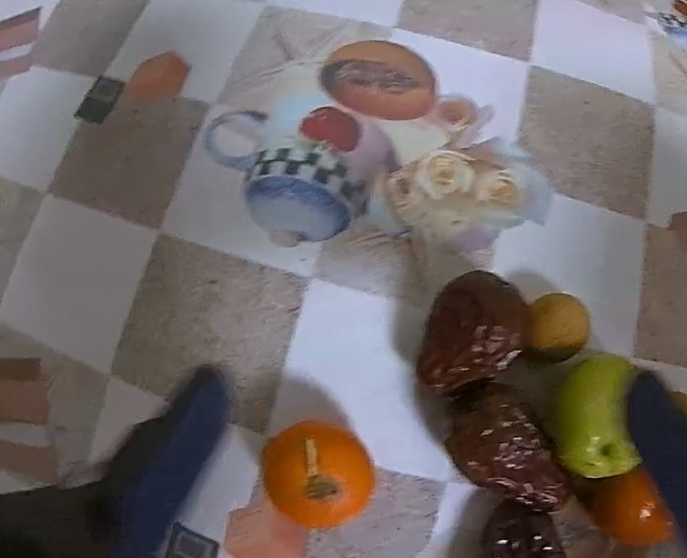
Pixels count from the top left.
Q: I want the one farther from the camera, the small yellow fruit located at (557, 323) or the spot at (520, 259).
A: the spot at (520, 259)
Q: Can you tell if the spot at (652, 104) is more than 10 cm away from the camera?
A: yep
Q: How far is the loose orange located at (316, 473) from me, looking through this camera?
A: 14.3 cm
Q: checking depth order, the green fruit located at (594, 416) or the spot at (443, 90) nearer the camera?
A: the green fruit located at (594, 416)
Q: Between the spot at (278, 522) and the spot at (530, 203), how much farther out is the latter?
A: 2.7 cm
Q: The spot at (173, 179) or the spot at (388, 521): which one is farther away from the camera?
A: the spot at (173, 179)
